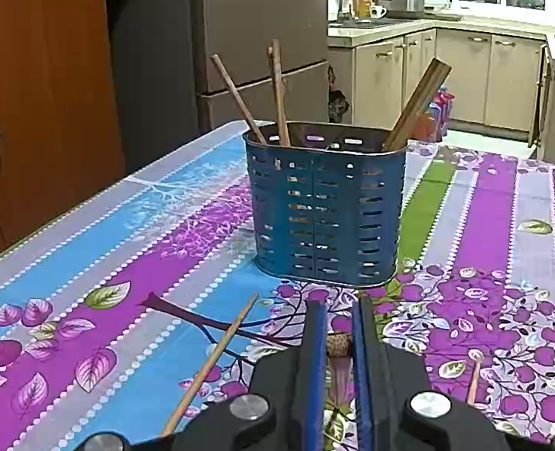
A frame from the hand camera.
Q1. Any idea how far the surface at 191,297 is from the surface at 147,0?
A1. 0.914m

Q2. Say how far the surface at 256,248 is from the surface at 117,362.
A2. 0.213m

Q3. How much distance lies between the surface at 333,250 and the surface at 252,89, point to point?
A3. 0.844m

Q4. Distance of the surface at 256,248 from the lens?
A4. 0.531m

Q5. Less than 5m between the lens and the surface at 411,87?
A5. Yes

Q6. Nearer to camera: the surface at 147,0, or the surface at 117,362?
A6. The surface at 117,362

